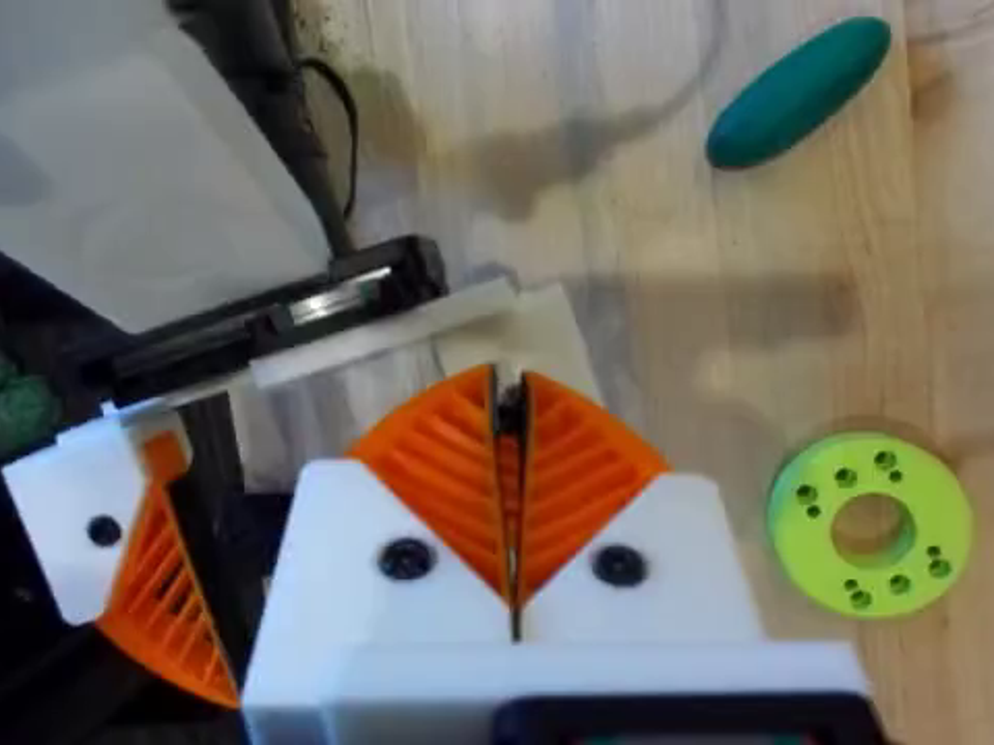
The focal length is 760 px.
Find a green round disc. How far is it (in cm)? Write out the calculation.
Pixel: (881, 580)
Edge pixels: (769, 525), (972, 525)
Apparent span = 972 - 769 = 203 px
Actual span ≈ 9.0 cm
Distance = focal length × actual span / apparent span = 760 × 9.0 / 203 = 33.7 cm
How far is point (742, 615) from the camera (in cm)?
12.4
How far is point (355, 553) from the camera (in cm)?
14.3
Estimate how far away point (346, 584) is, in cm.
13.5
